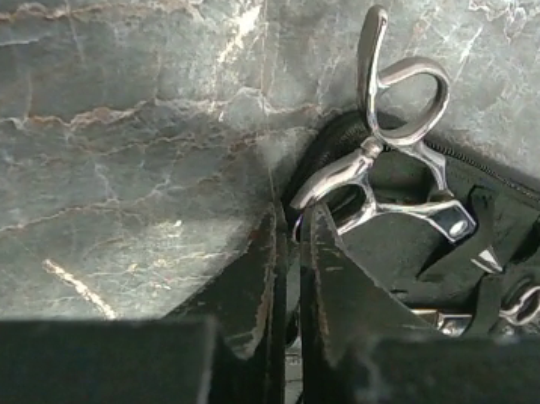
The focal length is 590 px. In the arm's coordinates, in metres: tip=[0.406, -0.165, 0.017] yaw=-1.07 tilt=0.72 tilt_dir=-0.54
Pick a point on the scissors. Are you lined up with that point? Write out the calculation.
Scissors: pixel (439, 210)
Where the gripper would land if it went straight down: (275, 200)
Offset right in the picture ≈ 0.055 m
Offset up in the picture ≈ -0.023 m
Picture right, in the arm's axes = (cos(yaw), sin(yaw)) = (cos(-1.07), sin(-1.07)) = (0.480, -0.877)
Picture up, in the arm's axes = (-sin(yaw), cos(yaw)) = (0.877, 0.480)
Move = offset right × picture right + offset up × picture up = 0.055 × (0.480, -0.877) + (-0.023) × (0.877, 0.480) = (0.006, -0.059) m
New position = tip + move = (0.406, -0.165) + (0.006, -0.059) = (0.412, -0.224) m
Length of the move = √(0.006² + (-0.059)²) = 0.059 m
Lined up (within 0.02 m)? 0.059 ≥ 0.02, so no
